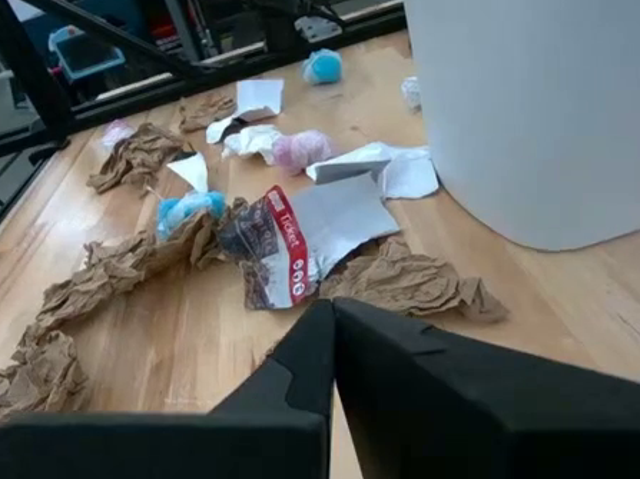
Given the surface at <431, 235> and the surface at <132, 408>, return the one closer to the camera. Answer in a sentence.
Answer: I'd say the surface at <132, 408>.
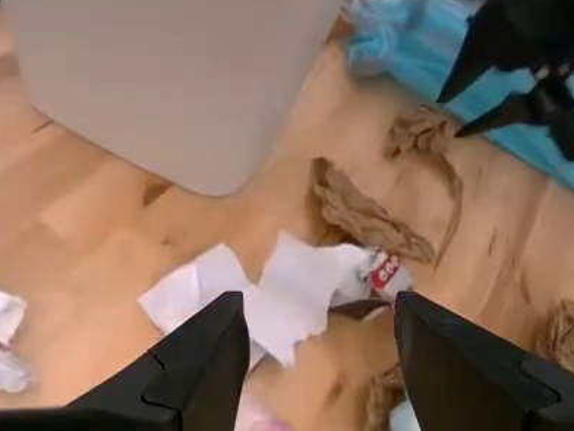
Given the surface at <375, 293> and the surface at <37, 343>, return the one closer to the camera. Answer in a sentence.
Answer: I'd say the surface at <37, 343>.
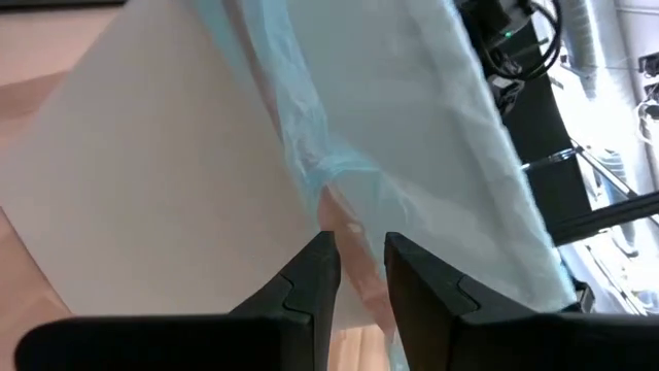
Given the surface at <642, 232> and the surface at <557, 231>, return the one closer to the camera. Answer in a sentence.
Answer: I'd say the surface at <557, 231>.
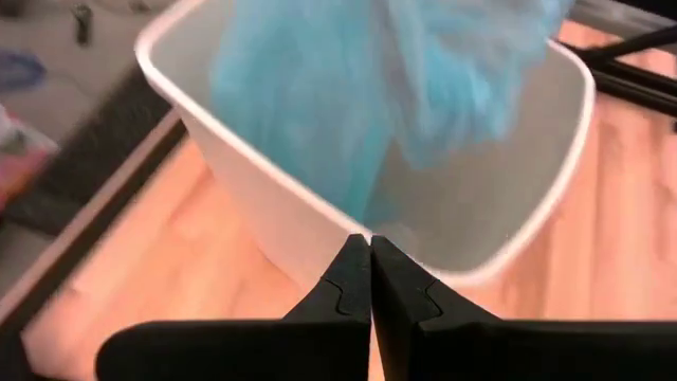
Given the surface at <149, 34> and the surface at <601, 166>, return the one closer to the camera. Answer in a sentence.
Answer: I'd say the surface at <149, 34>.
